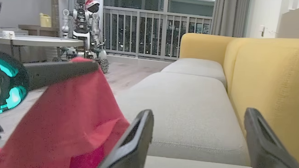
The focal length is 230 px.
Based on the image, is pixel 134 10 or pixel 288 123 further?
pixel 134 10

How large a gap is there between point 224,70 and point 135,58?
7.733 feet

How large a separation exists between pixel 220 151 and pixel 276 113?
194 mm

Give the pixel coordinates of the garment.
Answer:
(57,142)

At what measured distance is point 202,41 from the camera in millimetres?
2864

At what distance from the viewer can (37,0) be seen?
3.416 m

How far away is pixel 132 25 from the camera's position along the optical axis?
170.22 inches

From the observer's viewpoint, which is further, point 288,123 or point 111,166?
point 288,123

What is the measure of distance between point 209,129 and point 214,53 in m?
2.273

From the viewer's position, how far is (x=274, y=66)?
60.5 cm

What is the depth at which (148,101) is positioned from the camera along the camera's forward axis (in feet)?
3.051

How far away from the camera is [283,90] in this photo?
0.537 m

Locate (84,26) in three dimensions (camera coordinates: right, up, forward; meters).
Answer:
(-0.789, 0.721, 3.081)

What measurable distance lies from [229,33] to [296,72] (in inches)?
130.80

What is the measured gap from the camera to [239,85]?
1152 mm

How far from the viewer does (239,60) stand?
1334 mm

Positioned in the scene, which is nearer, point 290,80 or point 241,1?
point 290,80

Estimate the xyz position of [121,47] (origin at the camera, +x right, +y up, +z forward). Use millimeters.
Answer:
(-511, 682, 4450)
